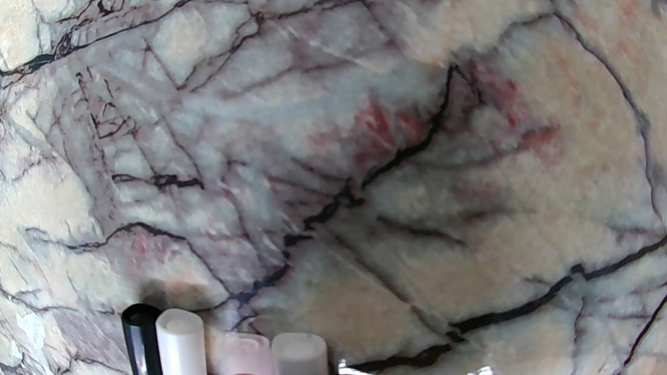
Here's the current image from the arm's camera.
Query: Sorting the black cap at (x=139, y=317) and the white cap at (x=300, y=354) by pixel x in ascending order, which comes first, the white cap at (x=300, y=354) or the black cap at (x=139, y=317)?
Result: the black cap
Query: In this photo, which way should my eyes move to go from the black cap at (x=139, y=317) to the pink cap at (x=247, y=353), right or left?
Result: right
